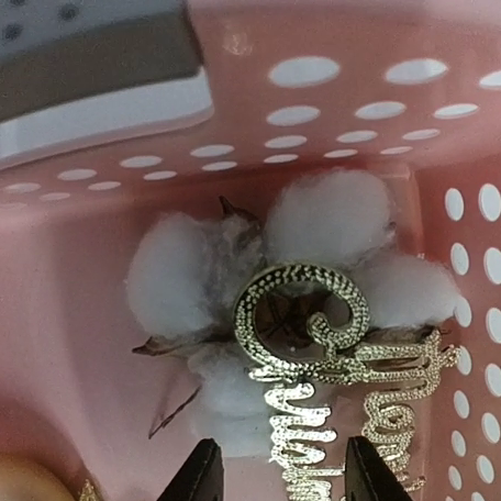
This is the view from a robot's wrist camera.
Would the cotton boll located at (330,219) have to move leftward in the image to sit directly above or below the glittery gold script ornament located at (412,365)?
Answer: no
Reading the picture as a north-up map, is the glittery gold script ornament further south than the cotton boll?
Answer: yes
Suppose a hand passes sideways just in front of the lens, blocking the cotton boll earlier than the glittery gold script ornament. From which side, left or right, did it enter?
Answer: left
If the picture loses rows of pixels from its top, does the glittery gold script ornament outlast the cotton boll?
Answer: yes
